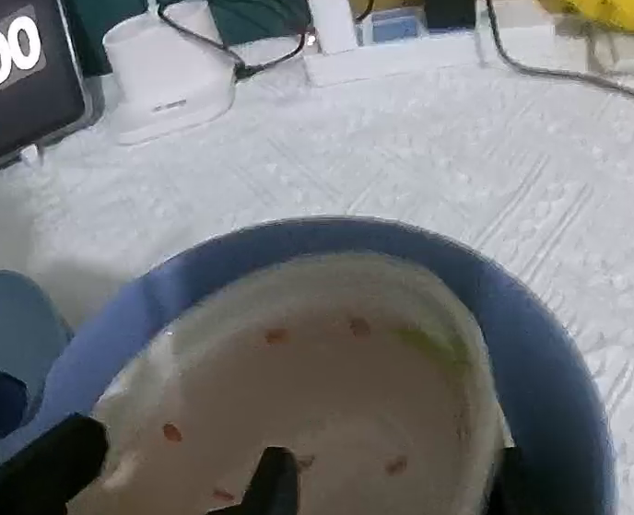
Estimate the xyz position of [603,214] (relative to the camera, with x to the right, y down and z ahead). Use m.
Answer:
(0.146, -0.025, 0.266)

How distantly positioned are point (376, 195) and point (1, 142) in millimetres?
344

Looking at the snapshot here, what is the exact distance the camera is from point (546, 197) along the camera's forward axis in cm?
28.3

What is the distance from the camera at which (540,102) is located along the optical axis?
1.127 ft

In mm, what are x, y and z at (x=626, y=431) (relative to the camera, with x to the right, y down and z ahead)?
(118, 66, 187)

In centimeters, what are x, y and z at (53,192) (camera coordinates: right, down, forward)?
(-20.4, -5.3, 40.4)

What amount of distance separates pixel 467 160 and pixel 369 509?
23.3 centimetres

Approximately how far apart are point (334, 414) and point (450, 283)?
0.164 ft

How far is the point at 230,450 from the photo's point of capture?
0.16 metres

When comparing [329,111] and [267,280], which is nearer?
[267,280]

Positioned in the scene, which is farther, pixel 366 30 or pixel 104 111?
pixel 104 111

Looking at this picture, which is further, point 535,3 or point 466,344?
point 535,3

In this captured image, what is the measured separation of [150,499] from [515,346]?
10.9 centimetres

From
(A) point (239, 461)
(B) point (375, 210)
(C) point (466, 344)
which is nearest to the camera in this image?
(C) point (466, 344)

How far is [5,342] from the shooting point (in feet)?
0.90

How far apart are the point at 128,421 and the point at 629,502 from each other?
172 millimetres

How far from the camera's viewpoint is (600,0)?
13.24 inches

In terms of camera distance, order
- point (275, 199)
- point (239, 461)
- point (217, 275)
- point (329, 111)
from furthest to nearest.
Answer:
point (329, 111)
point (275, 199)
point (217, 275)
point (239, 461)

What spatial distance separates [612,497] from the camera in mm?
104

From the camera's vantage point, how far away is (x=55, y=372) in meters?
0.17

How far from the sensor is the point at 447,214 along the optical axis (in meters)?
0.29

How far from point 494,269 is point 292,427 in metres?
0.07

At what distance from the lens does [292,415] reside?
15.9 centimetres
